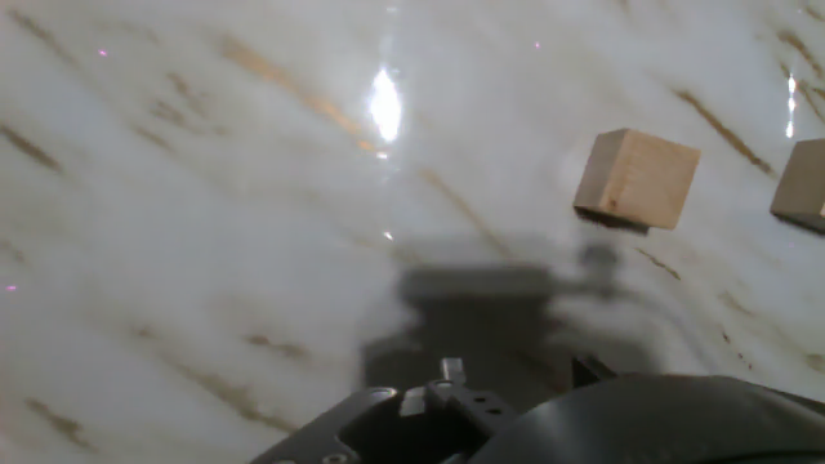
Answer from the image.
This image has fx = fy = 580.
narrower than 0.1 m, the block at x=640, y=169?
Yep.
